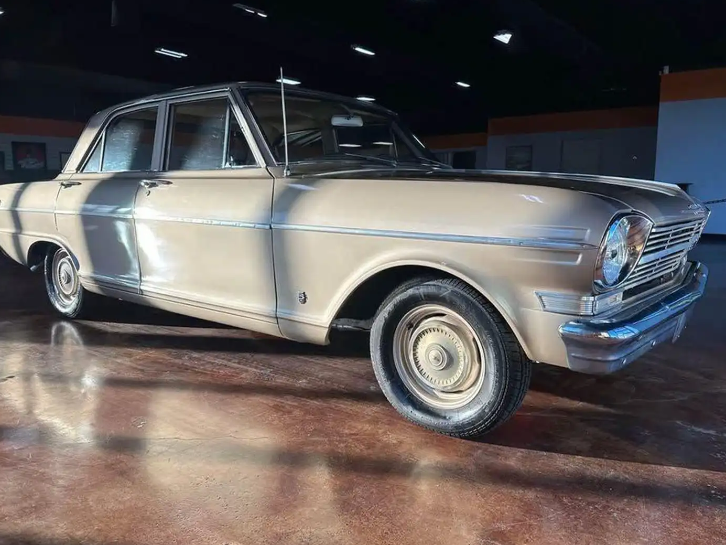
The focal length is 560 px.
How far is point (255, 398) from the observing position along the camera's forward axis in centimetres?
301

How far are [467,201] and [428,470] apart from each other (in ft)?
3.63

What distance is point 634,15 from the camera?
1008cm

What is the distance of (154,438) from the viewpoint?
2536 mm

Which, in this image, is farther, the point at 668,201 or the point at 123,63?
the point at 123,63

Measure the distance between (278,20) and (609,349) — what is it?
9839mm

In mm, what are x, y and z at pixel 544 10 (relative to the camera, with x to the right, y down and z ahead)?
(3155, -4538, 9751)

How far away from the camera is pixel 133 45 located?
12.7 m

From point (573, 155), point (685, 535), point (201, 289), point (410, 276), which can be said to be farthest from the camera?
point (573, 155)

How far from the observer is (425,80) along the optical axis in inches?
611

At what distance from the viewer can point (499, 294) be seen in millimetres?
2289

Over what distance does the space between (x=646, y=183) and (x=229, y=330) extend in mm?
3038

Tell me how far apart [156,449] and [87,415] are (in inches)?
22.5

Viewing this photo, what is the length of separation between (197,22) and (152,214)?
7.52 m

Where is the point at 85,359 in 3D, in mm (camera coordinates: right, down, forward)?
(-1802, 562, 3666)

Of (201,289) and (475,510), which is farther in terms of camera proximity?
(201,289)

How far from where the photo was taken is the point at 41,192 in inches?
180

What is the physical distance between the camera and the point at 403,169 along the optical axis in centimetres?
338

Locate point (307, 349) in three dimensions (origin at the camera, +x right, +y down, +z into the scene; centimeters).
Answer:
(-38, 53, 390)

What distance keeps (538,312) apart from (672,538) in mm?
856

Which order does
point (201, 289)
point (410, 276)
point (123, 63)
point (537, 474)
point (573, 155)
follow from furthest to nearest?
point (573, 155) > point (123, 63) > point (201, 289) > point (410, 276) > point (537, 474)

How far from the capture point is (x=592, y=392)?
3.18 metres

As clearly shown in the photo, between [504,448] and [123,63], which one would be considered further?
[123,63]
